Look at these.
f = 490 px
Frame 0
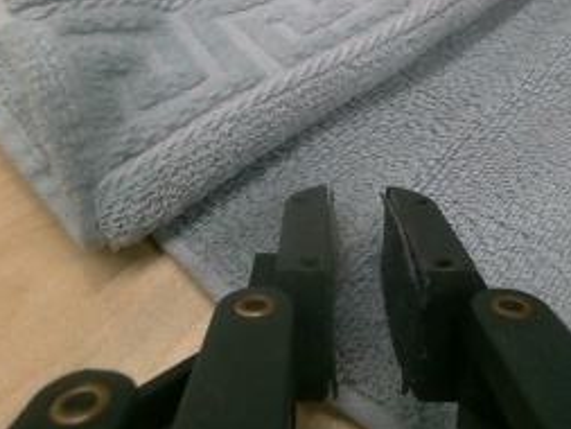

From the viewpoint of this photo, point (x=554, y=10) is 17.6 cm away.
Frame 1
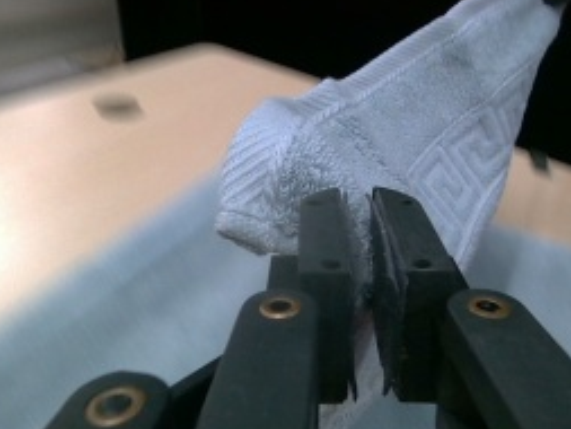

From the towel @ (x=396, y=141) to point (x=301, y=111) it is 4.1 cm.
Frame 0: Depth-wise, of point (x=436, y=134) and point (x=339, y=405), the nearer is point (x=339, y=405).
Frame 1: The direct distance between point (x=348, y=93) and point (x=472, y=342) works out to 10.5 cm.
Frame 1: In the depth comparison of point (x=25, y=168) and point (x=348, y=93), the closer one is point (x=348, y=93).
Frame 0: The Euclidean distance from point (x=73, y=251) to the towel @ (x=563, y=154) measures 14.0 cm.
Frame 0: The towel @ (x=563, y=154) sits 14.0 cm from the camera.
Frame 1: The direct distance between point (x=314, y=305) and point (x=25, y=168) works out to 46.2 cm.
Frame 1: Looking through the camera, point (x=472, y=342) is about 6.2 cm away.
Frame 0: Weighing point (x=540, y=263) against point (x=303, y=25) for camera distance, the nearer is point (x=540, y=263).
